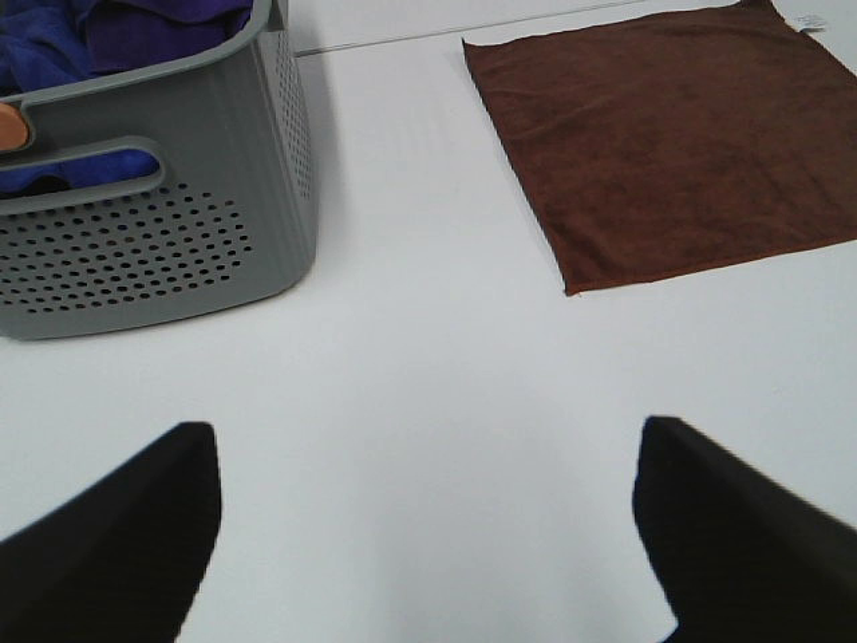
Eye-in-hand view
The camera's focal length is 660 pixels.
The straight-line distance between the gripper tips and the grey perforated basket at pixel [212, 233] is 12.7 in.
